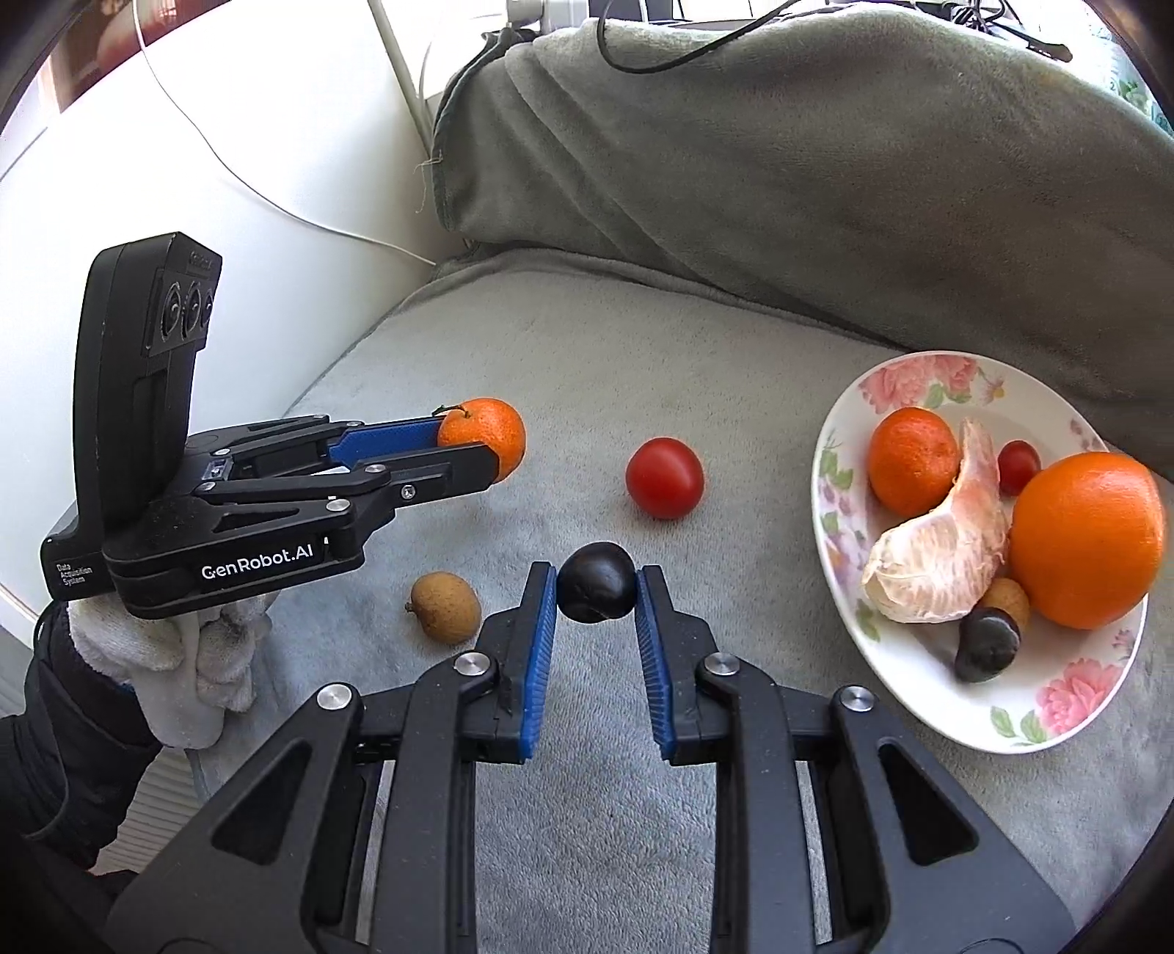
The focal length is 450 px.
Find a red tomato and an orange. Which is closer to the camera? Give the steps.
Red tomato: at (666, 481), depth ≈ 17.4 cm
Orange: at (915, 459), depth ≈ 12.9 cm
Compare the depths: 12.9 < 17.4
Closer to the camera: orange
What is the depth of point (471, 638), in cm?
16.9
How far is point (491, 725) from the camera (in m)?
0.065
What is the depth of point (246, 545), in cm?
8.9
